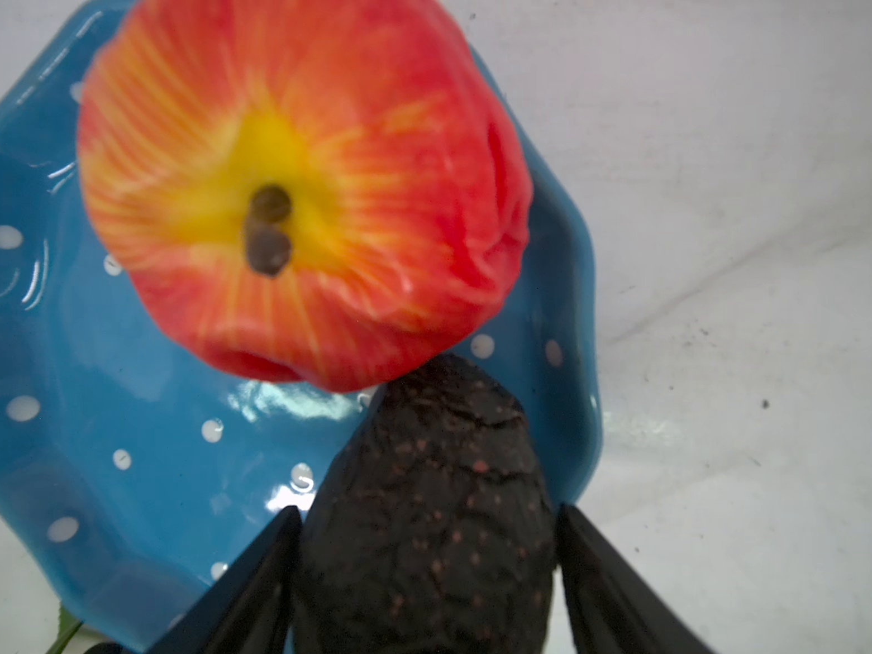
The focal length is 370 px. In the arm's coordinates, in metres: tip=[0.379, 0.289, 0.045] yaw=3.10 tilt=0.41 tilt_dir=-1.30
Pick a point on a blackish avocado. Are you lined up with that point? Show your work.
Blackish avocado: pixel (424, 571)
Where the gripper would land: (431, 535)
Error right in the picture ~ 0.002 m
Error up in the picture ~ 0.014 m, after correcting for the viewing angle (in raw pixels, the point is below the landing spot)
Picture right, in the arm's axes = (cos(yaw), sin(yaw)) = (cos(3.10), sin(3.10)) = (-0.999, 0.042)
Picture up, in the arm's axes = (-sin(yaw), cos(yaw)) = (-0.042, -0.999)
Move = error right * picture right + error up * picture up = 0.002 * (-0.999, 0.042) + 0.014 * (-0.042, -0.999) = (-0.003, -0.014) m
New position = tip + move = (0.379, 0.289) + (-0.003, -0.014) = (0.376, 0.275) m
Length of the move = sqrt((-0.003)**2 + (-0.014)**2) = 0.014 m
Lined up (within 0.02 m)? 0.014 < 0.02, so yes
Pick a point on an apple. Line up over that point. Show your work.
Apple: pixel (305, 180)
Where the gripper would land: (431, 535)
Error right in the picture ~ -0.009 m
Error up in the picture ~ 0.070 m
Picture right, in the arm's axes = (cos(yaw), sin(yaw)) = (cos(3.10), sin(3.10)) = (-0.999, 0.042)
Picture up, in the arm's axes = (-sin(yaw), cos(yaw)) = (-0.042, -0.999)
Move = error right * picture right + error up * picture up = -0.009 * (-0.999, 0.042) + 0.070 * (-0.042, -0.999) = (0.006, -0.070) m
New position = tip + move = (0.379, 0.289) + (0.006, -0.070) = (0.385, 0.219) m
Length of the move = sqrt(0.006**2 + (-0.070)**2) = 0.070 m
Lined up before moving (within 0.02 m)? 0.070 >= 0.02, so no
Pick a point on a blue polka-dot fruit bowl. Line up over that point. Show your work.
Blue polka-dot fruit bowl: pixel (141, 457)
Where the gripper would land: (431, 535)
Error right in the picture ~ -0.102 m
Error up in the picture ~ 0.005 m
Picture right, in the arm's axes = (cos(yaw), sin(yaw)) = (cos(3.10), sin(3.10)) = (-0.999, 0.042)
Picture up, in the arm's axes = (-sin(yaw), cos(yaw)) = (-0.042, -0.999)
Move = error right * picture right + error up * picture up = -0.102 * (-0.999, 0.042) + 0.005 * (-0.042, -0.999) = (0.102, -0.009) m
New position = tip + move = (0.379, 0.289) + (0.102, -0.009) = (0.481, 0.280) m
Length of the move = sqrt(0.102**2 + (-0.009)**2) = 0.102 m
Lined up before moving (within 0.02 m)? 0.102 >= 0.02, so no
